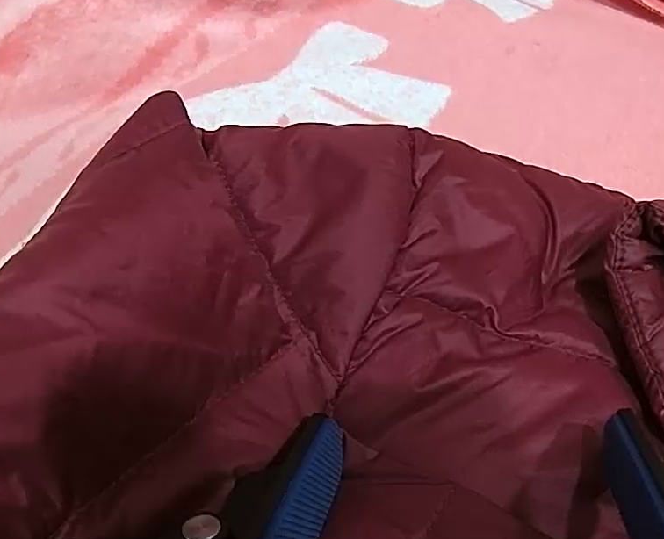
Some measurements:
| the surface at <197, 229> ↔ the surface at <77, 156> distance | 5.0 inches |
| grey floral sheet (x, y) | not in view |
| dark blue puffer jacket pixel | not visible |
| pink sheet (x, y) | <645, 86> |
